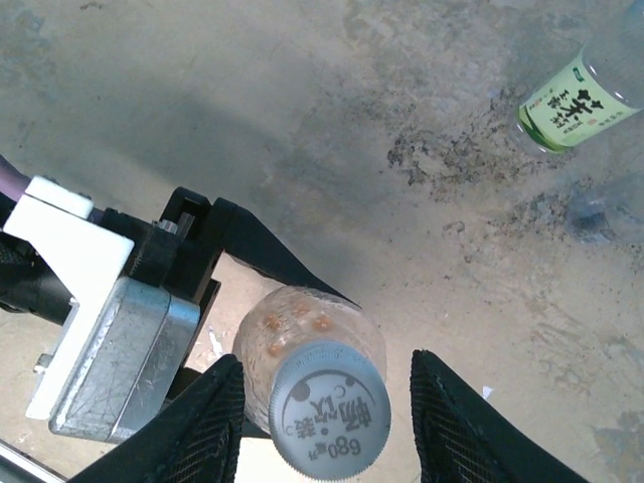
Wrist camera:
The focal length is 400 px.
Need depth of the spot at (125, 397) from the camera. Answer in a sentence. The depth is 0.102 metres.
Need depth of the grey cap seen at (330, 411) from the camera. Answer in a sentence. The depth is 0.098 metres.
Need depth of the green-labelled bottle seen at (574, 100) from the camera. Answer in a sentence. The depth is 0.290 metres.
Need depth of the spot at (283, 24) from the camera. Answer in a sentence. The depth is 0.388 metres.
